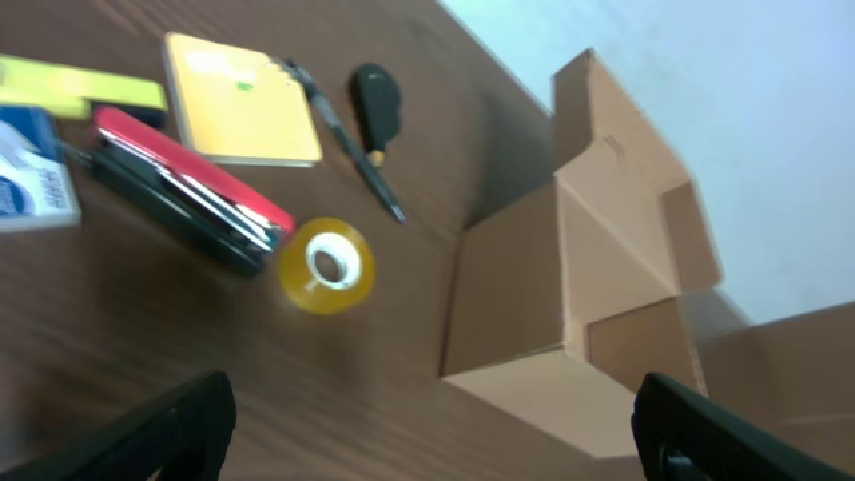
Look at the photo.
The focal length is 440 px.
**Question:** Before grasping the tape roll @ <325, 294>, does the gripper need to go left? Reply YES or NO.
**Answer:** YES

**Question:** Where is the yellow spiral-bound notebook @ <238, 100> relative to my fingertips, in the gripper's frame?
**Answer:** Left by 4.6 in; up by 1.3 in; forward by 7.9 in

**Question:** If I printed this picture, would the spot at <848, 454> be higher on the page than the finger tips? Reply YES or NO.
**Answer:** NO

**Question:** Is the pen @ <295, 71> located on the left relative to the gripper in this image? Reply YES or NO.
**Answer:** YES

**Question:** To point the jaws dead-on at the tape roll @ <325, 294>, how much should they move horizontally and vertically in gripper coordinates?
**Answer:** Left by 2.3 in; down by 2.5 in

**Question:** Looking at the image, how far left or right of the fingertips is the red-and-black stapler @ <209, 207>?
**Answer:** Left by 4.4 in

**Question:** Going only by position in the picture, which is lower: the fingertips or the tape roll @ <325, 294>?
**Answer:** The fingertips

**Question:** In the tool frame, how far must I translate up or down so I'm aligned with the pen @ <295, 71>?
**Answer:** Up by 1.8 in

